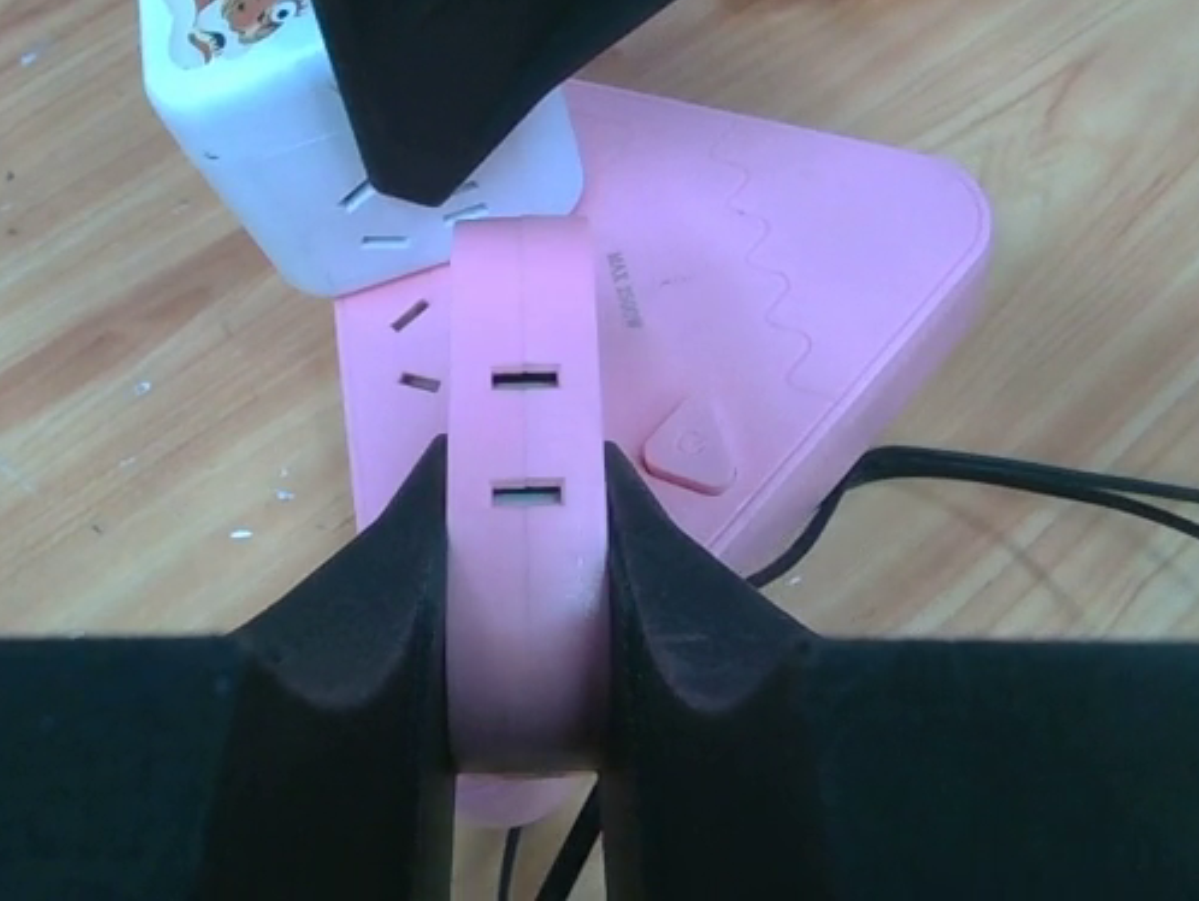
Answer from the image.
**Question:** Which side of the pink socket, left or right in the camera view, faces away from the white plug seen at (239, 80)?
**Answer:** Right

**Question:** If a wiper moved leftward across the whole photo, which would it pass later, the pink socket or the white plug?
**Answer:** The white plug

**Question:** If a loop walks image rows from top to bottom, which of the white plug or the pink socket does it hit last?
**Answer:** The pink socket

